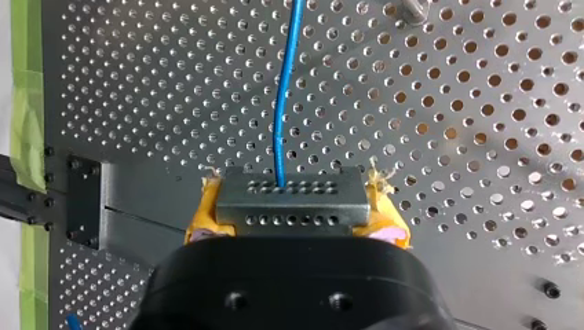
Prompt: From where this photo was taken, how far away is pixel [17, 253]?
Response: 519 mm.

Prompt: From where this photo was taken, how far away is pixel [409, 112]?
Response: 313 mm.

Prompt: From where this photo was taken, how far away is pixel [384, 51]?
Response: 310 mm.

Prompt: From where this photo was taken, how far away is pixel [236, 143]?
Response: 373 mm.

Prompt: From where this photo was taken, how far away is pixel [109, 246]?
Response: 455 mm.

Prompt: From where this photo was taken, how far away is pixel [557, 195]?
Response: 281 mm.

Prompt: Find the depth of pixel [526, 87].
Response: 281 mm.

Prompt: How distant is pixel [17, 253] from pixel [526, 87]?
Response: 580 mm.

